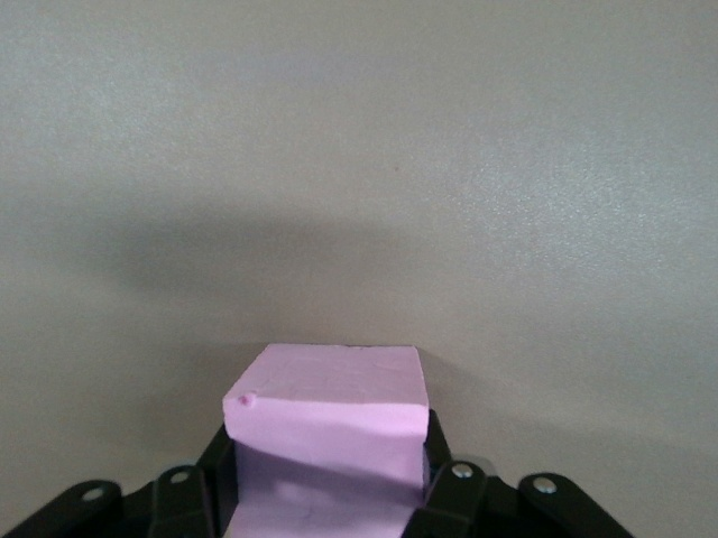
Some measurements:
depth at point (191, 417) = 19.6 centimeters.
true distance point (164, 167) to point (85, 330) = 8.2 centimeters.
point (145, 293) → point (411, 500) length = 13.9 centimeters.
